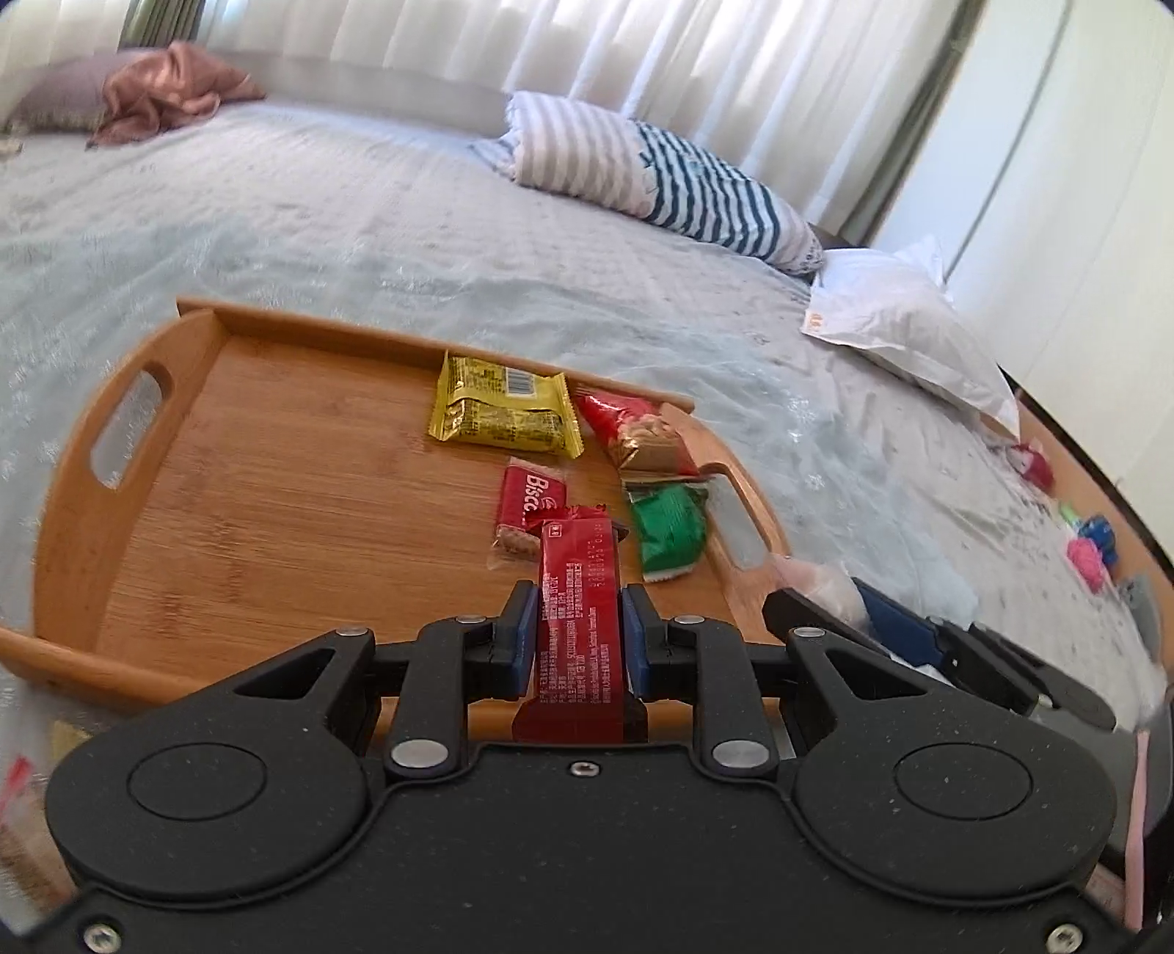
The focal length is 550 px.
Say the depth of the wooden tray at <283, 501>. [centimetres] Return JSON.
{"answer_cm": 22.1}
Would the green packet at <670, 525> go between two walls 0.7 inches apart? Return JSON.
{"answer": false}
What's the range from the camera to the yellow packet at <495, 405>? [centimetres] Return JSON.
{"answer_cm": 31.5}
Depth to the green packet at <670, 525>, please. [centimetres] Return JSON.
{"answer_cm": 28.7}
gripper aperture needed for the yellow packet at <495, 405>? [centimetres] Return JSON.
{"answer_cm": 8.4}
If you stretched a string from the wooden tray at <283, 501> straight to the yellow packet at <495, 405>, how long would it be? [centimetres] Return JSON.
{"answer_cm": 13.6}
